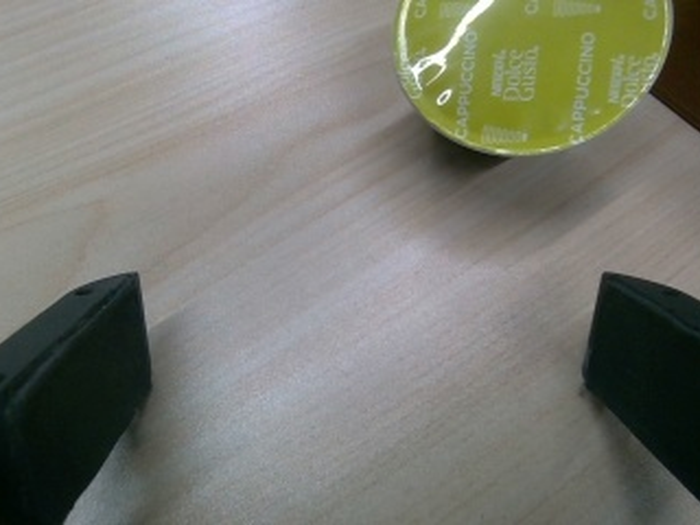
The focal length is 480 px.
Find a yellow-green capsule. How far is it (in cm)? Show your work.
Position in the image: (534, 66)
Edge pixels: (401, 78), (655, 78)
Apparent size = 655 − 401 = 254 px
Physical size ≈ 5.0 cm
Depth = focal length × physical size ÷ apparent size = 480 × 5.0 ÷ 254 = 9.4 cm
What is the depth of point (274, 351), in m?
0.110
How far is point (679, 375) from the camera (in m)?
0.070
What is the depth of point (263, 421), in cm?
10.3
